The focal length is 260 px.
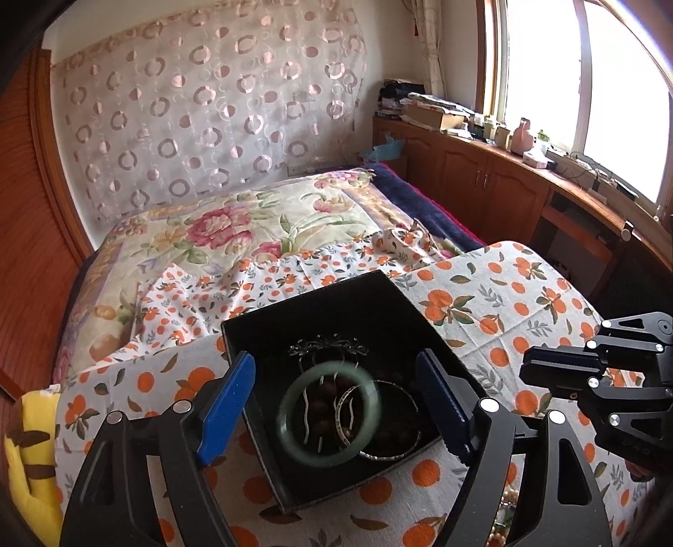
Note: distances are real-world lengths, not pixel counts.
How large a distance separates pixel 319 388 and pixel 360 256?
59.1 centimetres

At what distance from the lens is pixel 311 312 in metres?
0.190

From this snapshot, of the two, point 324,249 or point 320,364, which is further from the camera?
point 324,249

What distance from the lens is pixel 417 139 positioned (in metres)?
1.485

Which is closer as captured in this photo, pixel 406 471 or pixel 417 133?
pixel 406 471

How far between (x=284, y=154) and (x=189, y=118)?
0.784 m

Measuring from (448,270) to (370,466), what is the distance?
0.226 metres

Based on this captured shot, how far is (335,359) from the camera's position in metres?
0.192

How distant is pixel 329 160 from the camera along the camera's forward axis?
188.6 cm

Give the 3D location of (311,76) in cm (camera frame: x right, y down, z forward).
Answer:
(-17.6, -149.7, 139.3)

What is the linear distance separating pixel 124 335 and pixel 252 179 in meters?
1.586

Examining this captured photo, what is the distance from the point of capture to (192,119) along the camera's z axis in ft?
4.184

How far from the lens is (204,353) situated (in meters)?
0.207

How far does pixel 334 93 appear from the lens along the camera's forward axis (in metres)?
1.535

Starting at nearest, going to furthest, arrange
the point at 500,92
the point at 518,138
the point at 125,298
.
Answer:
1. the point at 125,298
2. the point at 518,138
3. the point at 500,92

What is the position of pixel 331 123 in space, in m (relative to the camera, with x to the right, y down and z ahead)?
(-0.037, -1.242, 1.687)

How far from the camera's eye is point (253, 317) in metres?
0.170

